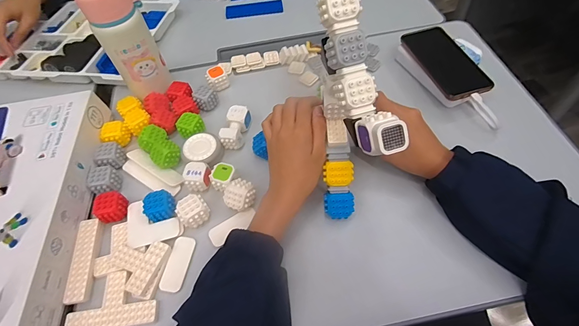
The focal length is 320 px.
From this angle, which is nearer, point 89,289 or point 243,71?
point 89,289

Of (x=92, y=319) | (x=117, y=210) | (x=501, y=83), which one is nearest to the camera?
(x=92, y=319)

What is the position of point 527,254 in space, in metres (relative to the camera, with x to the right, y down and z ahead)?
(0.252, 0.097, 0.335)

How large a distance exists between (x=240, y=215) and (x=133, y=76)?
28.4 cm

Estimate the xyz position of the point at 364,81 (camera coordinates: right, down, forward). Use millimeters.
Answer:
(71, -78, 301)

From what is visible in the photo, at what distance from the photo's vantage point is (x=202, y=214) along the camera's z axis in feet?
1.337

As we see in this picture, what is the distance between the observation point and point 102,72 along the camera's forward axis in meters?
0.592

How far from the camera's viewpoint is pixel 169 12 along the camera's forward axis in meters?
0.683

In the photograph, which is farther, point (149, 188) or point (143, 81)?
point (143, 81)

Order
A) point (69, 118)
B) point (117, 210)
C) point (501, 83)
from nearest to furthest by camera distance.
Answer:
1. point (117, 210)
2. point (69, 118)
3. point (501, 83)

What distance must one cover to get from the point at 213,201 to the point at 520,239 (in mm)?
372

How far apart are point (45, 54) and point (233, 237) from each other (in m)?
0.568

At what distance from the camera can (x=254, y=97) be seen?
1.815 feet

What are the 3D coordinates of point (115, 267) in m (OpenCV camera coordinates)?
(-0.213, 0.128, 0.388)

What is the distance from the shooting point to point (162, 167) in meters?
0.464

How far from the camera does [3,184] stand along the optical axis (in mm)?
413

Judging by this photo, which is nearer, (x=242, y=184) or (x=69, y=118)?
(x=242, y=184)

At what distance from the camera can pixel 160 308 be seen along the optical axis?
36.7cm

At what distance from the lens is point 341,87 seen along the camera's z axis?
304 millimetres

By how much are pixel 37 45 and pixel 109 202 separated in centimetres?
47.6

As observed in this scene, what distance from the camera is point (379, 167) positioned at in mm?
445

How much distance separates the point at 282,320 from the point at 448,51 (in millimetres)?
481

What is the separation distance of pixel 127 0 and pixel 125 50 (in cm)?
6.7
